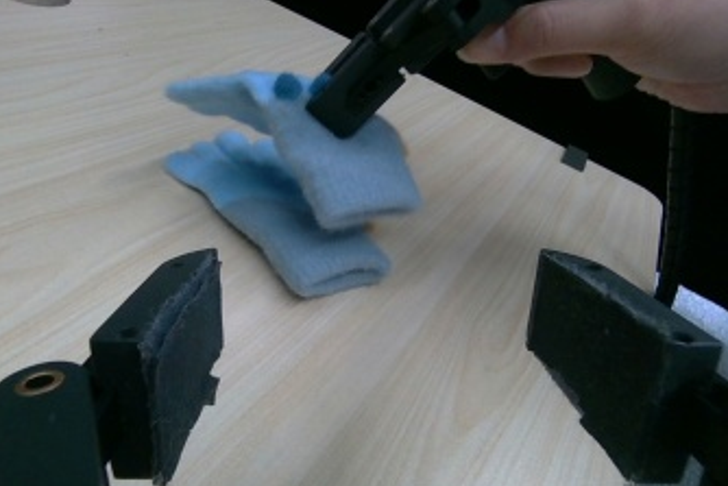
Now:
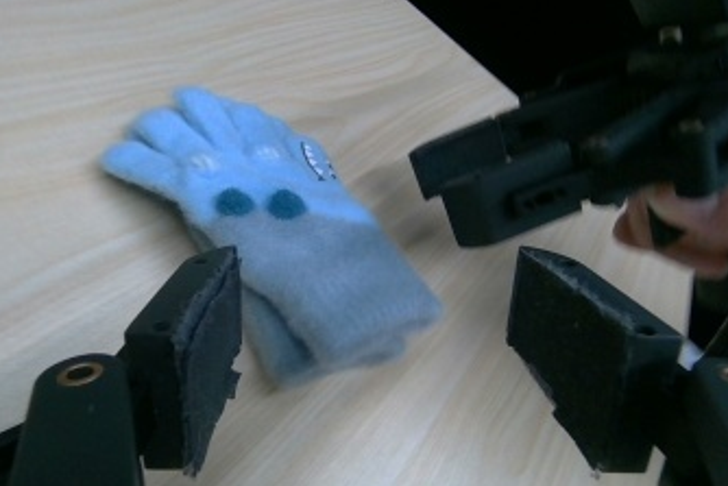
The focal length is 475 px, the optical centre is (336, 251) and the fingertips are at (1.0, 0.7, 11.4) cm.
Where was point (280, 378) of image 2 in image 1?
[299, 288]
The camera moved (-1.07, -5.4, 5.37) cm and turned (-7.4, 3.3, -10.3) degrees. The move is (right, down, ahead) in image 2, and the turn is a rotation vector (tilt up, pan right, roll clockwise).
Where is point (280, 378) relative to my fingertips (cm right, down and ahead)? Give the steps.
In image 1: (299, 288)
Lens distortion: small
Without the rotation = (299, 288) rotated by (7.4, -3.3, 10.3) degrees = (271, 217)
Shift in y = 217 - 378 = -161 px
Pixels from centre = 217 - 251 = -34 px
Depth = (focal length × move down - pixels from centre × move ahead) / shift = (475 × (-5.4) - (-34) × 5.37) / (-161) = (-2565 - (-182.58)) / (-161) = -2382.42 / (-161) = 14.8 cm
Right of the camera = (x - centre x) × depth / focal length = (280 - 336) × 14.8 / 475 = -1.7 cm
Down from the camera = (y - centre y) × depth / focal length = (378 - 251) × 14.8 / 475 = 4.0 cm
Offset = (right, down, depth) - fingertips = (-1.7, 4.0, 14.8) - (1.0, 0.7, 11.4) = (-2.7, 3.3, 3.4) cm
Between the fingers? no
